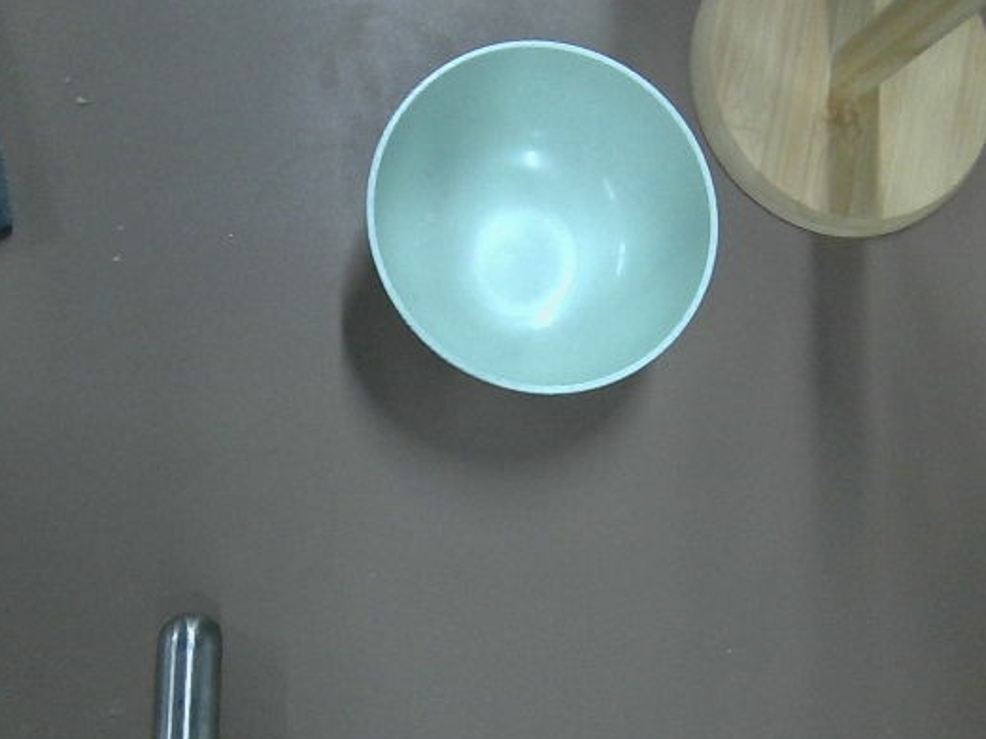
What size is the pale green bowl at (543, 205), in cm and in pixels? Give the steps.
Physical span ≈ 13.2 cm
Edges: (542, 42), (542, 392)
Span in pixels = 392 − 42 = 350 px
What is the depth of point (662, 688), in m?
0.372
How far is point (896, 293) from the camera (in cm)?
40.3
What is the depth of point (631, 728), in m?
0.368
